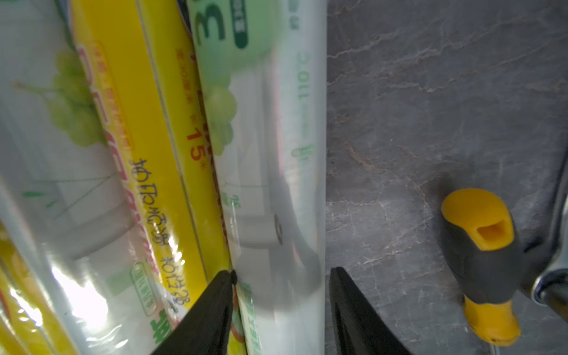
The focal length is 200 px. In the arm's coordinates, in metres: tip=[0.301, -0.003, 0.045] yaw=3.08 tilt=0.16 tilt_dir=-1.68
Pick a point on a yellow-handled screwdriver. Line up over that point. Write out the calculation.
Yellow-handled screwdriver: at (482, 250)
Where the gripper would land: (280, 285)
Error right in the image ≈ 0.101 m
Error up in the image ≈ 0.013 m
Image right, in the arm's axes = (cos(yaw), sin(yaw)) = (cos(3.08), sin(3.08)) = (-0.998, 0.062)
Image up, in the arm's axes = (-sin(yaw), cos(yaw)) = (-0.062, -0.998)
Move = error right × image right + error up × image up = 0.101 × (-0.998, 0.062) + 0.013 × (-0.062, -0.998) = (-0.102, -0.007) m
Goal = tip + move = (0.301, -0.003) + (-0.102, -0.007) = (0.199, -0.010) m
Length of the move = √((-0.102)² + (-0.007)²) = 0.102 m
Lined up before the move (within 0.02 m)? 0.102 ≥ 0.02, so no
